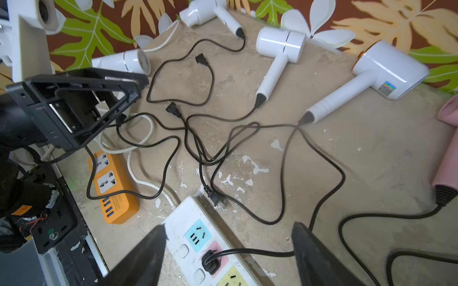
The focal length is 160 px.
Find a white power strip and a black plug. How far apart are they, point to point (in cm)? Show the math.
White power strip: at (194, 235), depth ~ 26.8 cm
Black plug: at (170, 108), depth ~ 41.1 cm
Offset across the image ~ 24.3 cm
Depth offset = 41.1 - 26.8 = 14.3 cm
Distance = sqrt(offset across the image**2 + depth offset**2) = sqrt(24.3**2 + 14.3**2) = 28.2 cm
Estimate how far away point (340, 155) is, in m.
0.33
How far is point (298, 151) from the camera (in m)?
0.34
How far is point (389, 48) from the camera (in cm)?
33.6
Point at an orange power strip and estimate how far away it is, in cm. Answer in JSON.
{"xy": [120, 206], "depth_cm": 30.3}
